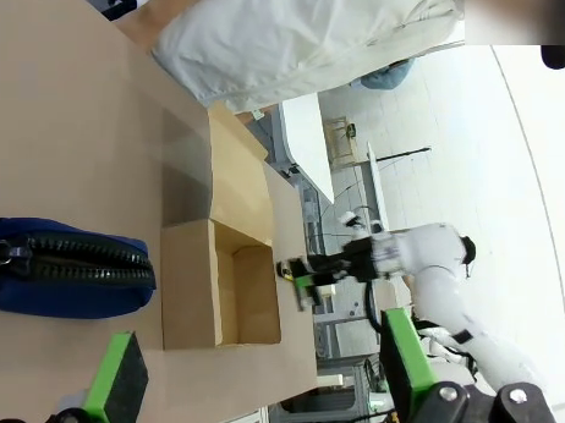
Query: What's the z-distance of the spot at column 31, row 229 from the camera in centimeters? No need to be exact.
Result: 33
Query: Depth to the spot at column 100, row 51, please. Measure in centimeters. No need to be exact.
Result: 56
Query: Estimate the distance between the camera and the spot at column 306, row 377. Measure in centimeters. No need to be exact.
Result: 112
